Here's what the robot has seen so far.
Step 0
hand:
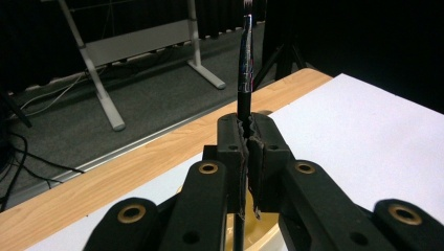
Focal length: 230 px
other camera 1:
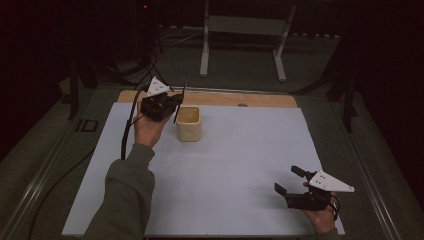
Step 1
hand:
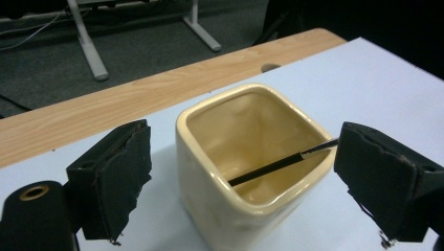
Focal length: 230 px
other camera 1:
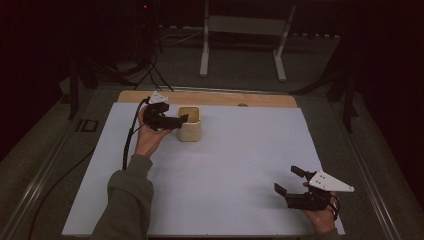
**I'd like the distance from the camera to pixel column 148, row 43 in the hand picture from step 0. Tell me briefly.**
Maybe 61.9 in.

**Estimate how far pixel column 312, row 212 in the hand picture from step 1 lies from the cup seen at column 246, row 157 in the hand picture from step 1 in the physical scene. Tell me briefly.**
That's roughly 3.4 in.

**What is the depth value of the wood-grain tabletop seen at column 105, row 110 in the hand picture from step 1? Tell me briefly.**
Estimated at 12.4 in.

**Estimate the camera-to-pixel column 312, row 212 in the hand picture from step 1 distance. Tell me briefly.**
Its depth is about 9.0 in.

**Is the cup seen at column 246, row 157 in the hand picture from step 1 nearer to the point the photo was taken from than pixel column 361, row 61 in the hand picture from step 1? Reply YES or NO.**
YES

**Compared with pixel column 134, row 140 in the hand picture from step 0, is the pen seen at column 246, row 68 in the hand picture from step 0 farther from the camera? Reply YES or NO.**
NO

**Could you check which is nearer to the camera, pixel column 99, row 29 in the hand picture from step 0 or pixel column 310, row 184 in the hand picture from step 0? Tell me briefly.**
Pixel column 310, row 184 in the hand picture from step 0, I think.

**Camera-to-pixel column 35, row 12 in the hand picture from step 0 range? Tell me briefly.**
61.6 in from the camera.

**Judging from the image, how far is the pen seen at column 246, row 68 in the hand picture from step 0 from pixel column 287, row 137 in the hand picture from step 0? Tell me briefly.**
~12.5 in

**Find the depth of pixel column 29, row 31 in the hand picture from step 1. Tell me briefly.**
It's roughly 59.0 in from the lens.

